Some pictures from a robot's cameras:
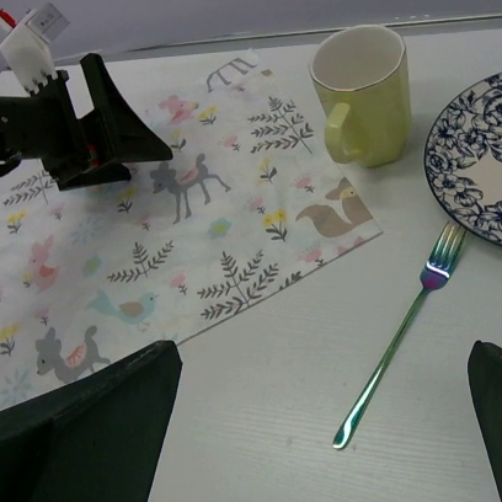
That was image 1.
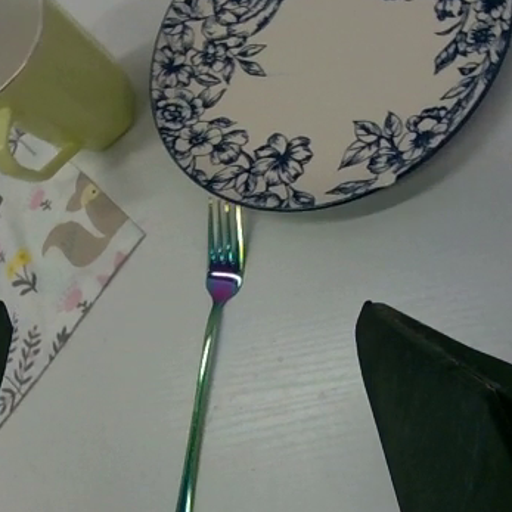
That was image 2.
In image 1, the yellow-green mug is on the right.
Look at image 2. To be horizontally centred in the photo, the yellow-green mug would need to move right.
